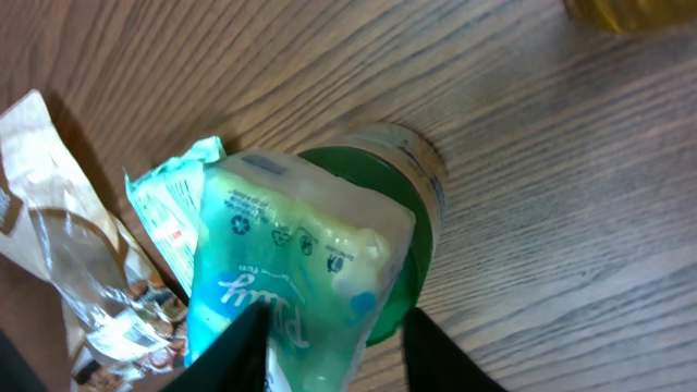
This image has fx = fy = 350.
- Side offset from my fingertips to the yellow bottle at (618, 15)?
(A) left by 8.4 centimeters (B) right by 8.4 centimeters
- B
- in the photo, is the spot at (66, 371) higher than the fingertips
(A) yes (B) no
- B
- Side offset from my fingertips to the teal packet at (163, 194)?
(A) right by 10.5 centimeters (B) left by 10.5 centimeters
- B
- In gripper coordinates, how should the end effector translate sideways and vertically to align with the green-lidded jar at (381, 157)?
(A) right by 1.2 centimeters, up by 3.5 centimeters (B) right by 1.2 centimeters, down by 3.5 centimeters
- A
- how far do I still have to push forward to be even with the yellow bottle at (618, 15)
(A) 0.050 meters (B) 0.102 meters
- A
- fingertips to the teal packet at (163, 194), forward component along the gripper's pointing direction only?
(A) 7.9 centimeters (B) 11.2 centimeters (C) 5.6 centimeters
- B
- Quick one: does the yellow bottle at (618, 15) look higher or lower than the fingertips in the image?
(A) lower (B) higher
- B
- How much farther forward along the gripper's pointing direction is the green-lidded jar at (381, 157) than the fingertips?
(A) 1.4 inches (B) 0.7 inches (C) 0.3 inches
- A
